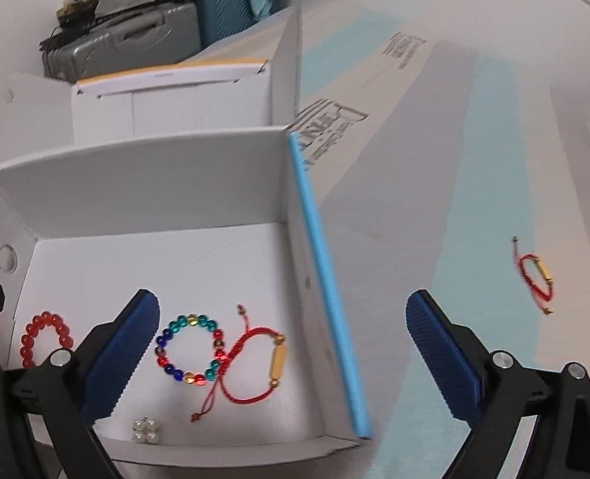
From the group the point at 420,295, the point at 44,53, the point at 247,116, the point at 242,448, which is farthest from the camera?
the point at 44,53

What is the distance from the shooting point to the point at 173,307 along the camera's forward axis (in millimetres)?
269

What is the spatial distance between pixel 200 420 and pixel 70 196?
25.0cm

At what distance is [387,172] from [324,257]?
0.280 metres

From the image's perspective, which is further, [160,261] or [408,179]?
[408,179]

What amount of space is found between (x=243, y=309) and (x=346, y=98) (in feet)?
1.532

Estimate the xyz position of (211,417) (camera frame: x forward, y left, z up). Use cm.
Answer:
(21.2, 6.5, -14.6)

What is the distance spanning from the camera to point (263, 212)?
0.318 meters

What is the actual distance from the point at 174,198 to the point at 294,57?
0.574ft

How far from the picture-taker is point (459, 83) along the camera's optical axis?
0.656 m

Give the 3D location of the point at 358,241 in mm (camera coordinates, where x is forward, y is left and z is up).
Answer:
(329, -68, -3)

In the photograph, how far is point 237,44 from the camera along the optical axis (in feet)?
2.267

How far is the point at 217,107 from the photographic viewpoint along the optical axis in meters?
0.432

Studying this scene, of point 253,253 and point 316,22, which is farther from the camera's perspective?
point 316,22

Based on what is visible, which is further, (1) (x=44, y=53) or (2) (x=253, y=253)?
(1) (x=44, y=53)

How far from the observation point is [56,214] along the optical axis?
268 mm

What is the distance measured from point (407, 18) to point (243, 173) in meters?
1.065

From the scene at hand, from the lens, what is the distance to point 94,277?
0.278 metres

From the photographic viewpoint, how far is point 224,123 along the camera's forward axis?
0.442 metres

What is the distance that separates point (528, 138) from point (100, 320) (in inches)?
32.90

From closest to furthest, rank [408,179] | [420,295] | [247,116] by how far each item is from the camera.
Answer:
[420,295] → [408,179] → [247,116]

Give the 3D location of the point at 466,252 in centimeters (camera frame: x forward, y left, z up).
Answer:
(32.5, -20.3, -1.9)

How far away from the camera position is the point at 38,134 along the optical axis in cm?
29.3
